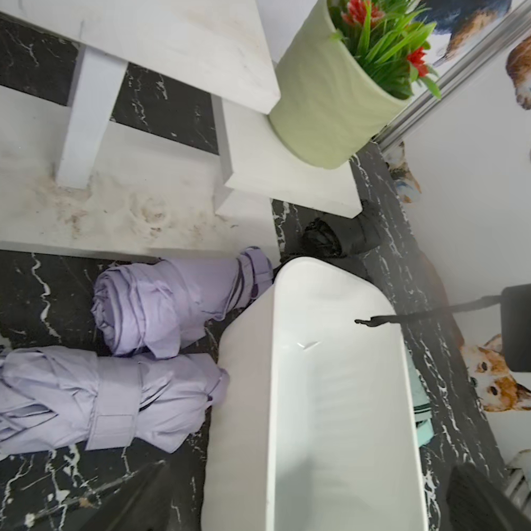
wrist cam: the white stand seen at column 99, row 74 above or below the jaws' center line, how far
Answer in mm. Answer: 97mm up
Tool tip moves 500mm along its heading. Still short of the white stand seen at column 99, row 74 afterwards? True or false? Answer: false
From the jaws, how far left or right is the white stand seen at column 99, row 74? Answer in mm. Answer: 143mm left
How far sideways must you move the gripper to be aligned with the purple umbrella seen at column 155, row 303? Answer in mm. Answer: 133mm left
